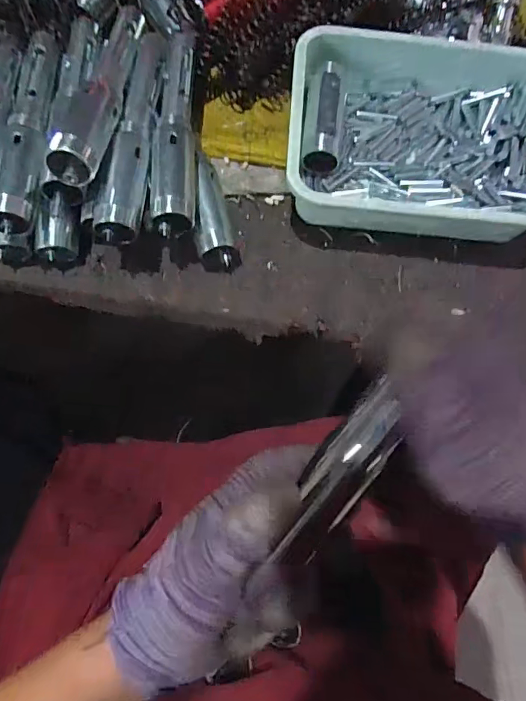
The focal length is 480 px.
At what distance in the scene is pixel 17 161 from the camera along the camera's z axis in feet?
0.894

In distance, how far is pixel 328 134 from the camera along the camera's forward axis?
298 millimetres

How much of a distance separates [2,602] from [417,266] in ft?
1.298

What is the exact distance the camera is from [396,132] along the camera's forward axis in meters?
0.330

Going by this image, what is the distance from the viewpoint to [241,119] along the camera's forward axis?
0.331 metres

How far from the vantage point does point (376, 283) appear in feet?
1.021

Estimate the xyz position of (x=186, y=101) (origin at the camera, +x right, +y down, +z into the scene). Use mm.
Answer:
(-48, -156, 299)

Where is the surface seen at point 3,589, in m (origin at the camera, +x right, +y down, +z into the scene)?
(-0.200, 0.185, 0.368)

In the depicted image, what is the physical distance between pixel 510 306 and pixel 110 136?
0.269m

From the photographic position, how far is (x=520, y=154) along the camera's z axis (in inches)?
12.31

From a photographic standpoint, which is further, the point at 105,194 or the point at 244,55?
the point at 244,55

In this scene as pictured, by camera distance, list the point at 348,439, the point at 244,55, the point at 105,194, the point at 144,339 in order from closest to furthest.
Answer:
1. the point at 348,439
2. the point at 105,194
3. the point at 244,55
4. the point at 144,339

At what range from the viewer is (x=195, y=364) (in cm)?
86.0

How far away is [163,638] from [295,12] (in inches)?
14.15

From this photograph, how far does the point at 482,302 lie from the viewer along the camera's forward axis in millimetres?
311

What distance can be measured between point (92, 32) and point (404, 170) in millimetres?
226

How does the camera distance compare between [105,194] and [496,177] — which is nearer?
[105,194]

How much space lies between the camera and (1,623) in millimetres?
362

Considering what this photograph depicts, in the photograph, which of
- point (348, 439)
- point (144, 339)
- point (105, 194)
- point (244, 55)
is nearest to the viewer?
point (348, 439)

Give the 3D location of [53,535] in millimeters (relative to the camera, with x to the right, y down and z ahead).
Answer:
(-182, 161, 414)

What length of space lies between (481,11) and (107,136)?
288 mm

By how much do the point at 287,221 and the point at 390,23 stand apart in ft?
0.524
